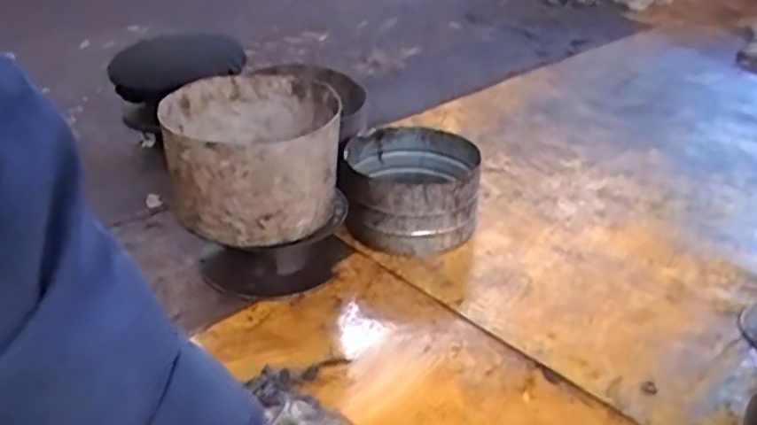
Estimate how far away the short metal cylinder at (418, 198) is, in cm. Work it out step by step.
Edges: (338, 185), (479, 185)
True size ≈ 27.2 cm
Size in pixels = 479 - 338 = 141 px
Focal length ≈ 680 px
Distance from the camera = focal length * true size / size in pixels = 680 * 27.2 / 141 = 131.2 cm
